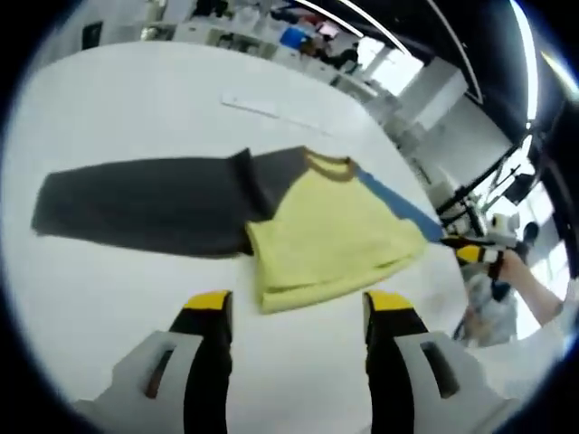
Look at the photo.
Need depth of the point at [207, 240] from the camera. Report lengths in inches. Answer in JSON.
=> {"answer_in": 6.8}
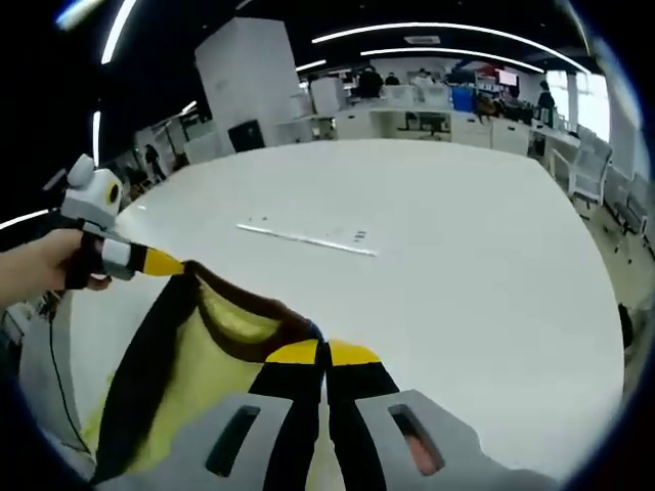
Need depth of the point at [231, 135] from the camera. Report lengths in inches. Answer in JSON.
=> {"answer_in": 85.9}
